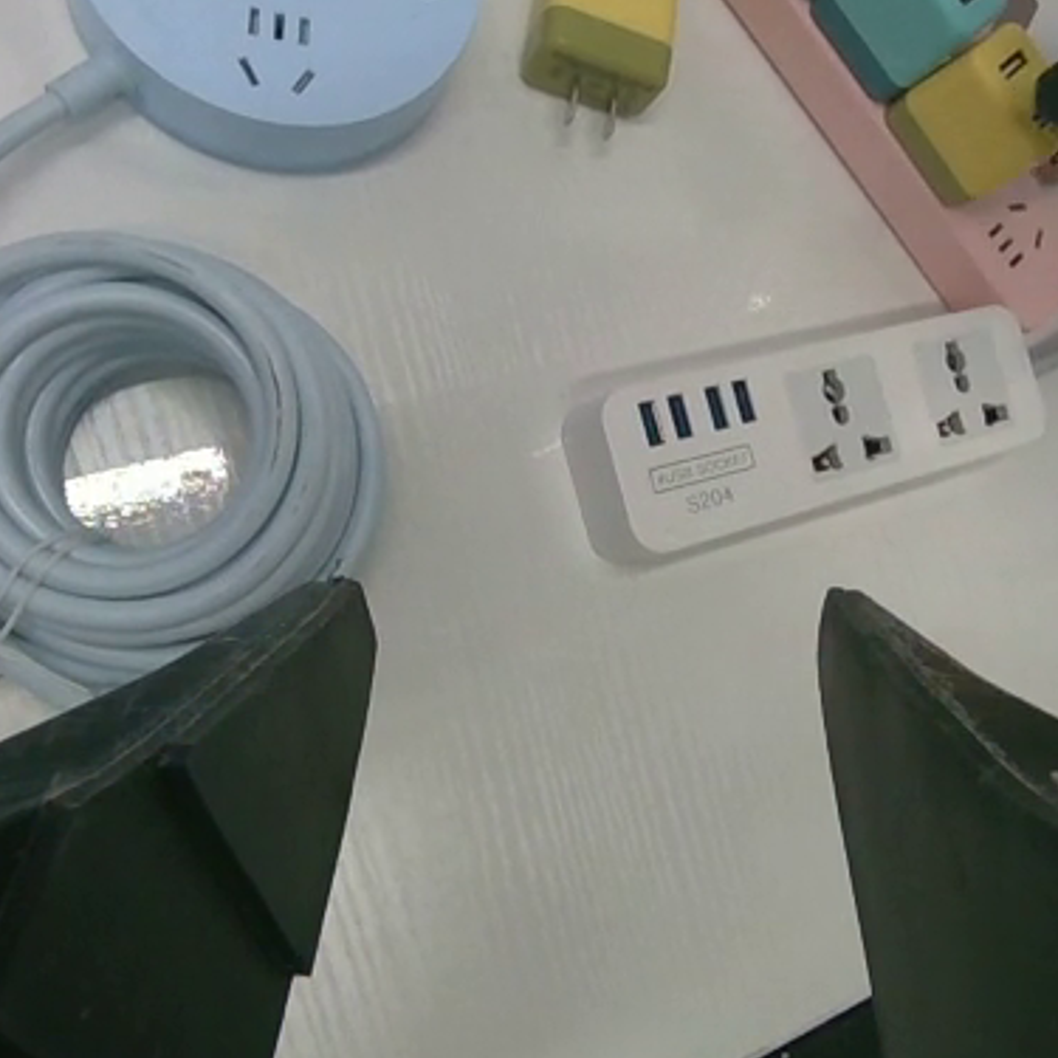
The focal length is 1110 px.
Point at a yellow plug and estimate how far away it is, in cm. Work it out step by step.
Location: (966, 125)
Endpoints: (948, 65), (1020, 173)
Size in the image = √((1020 - 948)² + (173 - 65)²) = 130 px
Physical size ≈ 3.9 cm
Depth = focal length · physical size / size in the image = 1110 · 3.9 / 130 = 33.3 cm
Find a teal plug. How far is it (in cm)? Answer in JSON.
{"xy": [909, 4], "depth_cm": 32.5}
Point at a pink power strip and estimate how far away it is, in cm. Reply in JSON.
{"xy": [1011, 252], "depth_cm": 37.6}
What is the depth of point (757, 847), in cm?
34.1
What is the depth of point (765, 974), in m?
0.336
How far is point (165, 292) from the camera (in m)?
0.247
